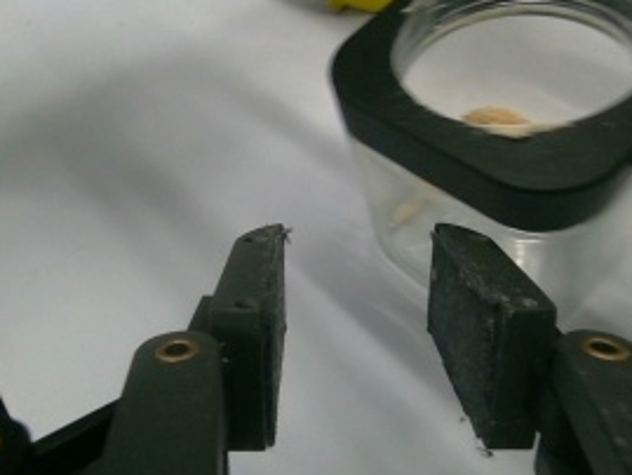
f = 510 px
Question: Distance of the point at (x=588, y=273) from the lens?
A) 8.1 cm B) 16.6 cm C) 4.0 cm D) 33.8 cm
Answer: B) 16.6 cm

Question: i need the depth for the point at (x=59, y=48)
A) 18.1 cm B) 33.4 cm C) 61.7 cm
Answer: B) 33.4 cm

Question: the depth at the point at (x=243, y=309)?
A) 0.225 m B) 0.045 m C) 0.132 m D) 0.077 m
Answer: D) 0.077 m

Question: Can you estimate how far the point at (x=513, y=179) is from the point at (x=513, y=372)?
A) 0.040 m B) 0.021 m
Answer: A) 0.040 m

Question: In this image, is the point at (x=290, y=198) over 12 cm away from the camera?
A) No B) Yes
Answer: B) Yes

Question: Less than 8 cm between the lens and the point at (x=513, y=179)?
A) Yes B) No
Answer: B) No

